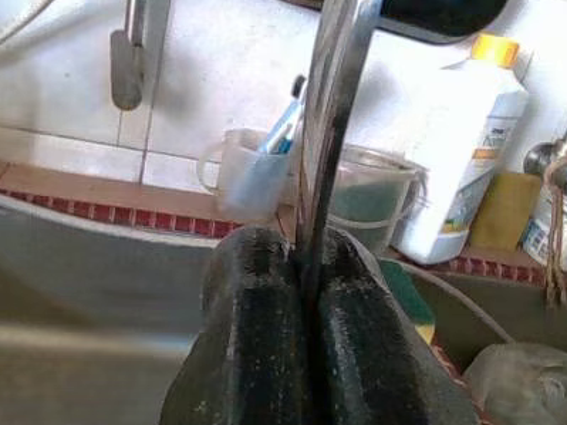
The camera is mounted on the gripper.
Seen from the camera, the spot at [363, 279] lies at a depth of 8 cm.
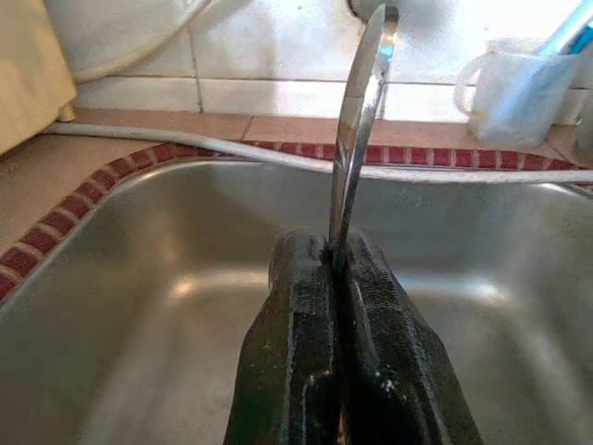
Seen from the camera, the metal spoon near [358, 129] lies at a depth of 7 cm.
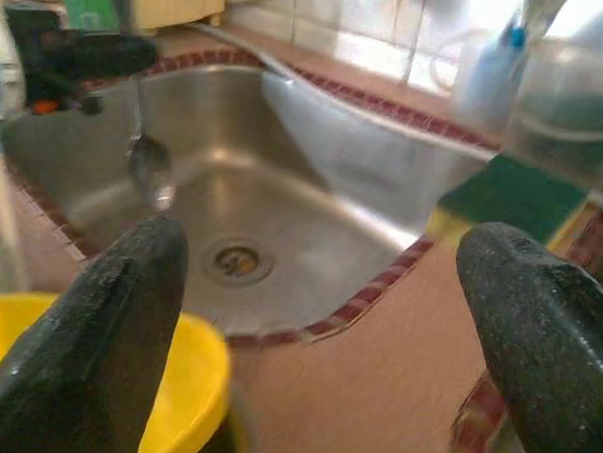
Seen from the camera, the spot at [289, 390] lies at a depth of 20 cm.
